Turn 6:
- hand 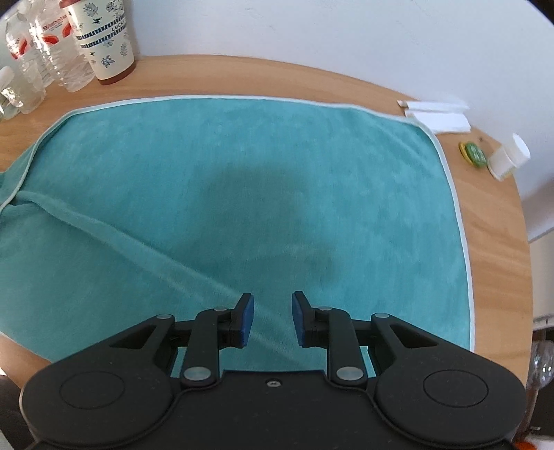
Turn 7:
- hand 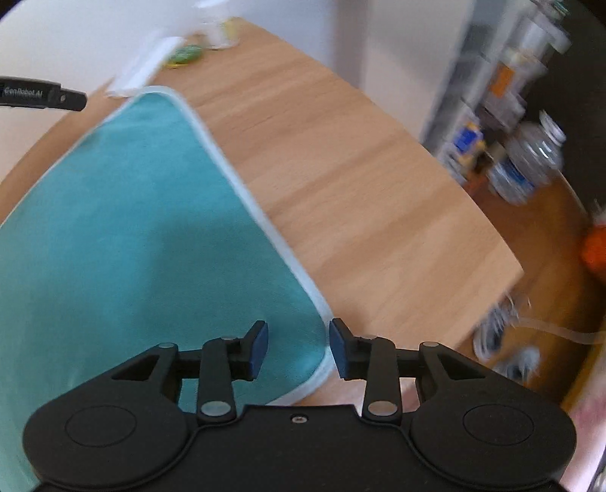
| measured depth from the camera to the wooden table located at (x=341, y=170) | 0.18 metres |
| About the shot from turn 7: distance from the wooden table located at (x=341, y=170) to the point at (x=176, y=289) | 0.13 metres |
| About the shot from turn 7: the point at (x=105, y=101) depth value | 0.22 metres |
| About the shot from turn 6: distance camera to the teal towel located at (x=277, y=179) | 0.23 metres |
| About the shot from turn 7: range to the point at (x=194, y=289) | 0.16 metres |
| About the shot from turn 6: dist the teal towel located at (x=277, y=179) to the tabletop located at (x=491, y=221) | 0.27 metres |
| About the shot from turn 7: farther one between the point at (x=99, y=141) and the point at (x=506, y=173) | the point at (x=506, y=173) |
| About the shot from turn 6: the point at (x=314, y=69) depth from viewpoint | 0.29 metres |
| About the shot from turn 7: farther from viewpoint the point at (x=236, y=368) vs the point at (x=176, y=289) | the point at (x=176, y=289) |
